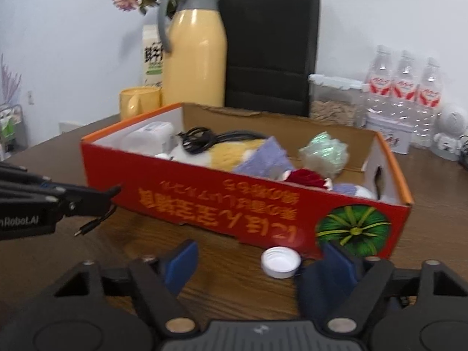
- Along the camera's axes, how far is it from the little white cap near (281, 262) to the red cardboard box near (262, 212) in each of left/right, up/down and forward/back? (Unit: centimeters) Count right and up and forward as positive. Return JSON.
- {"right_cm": -1.5, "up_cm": 4.0, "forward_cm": 0.6}
- Does the little white cap near (281, 262) come in wider than 7 centimeters? Return JSON.
- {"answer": false}
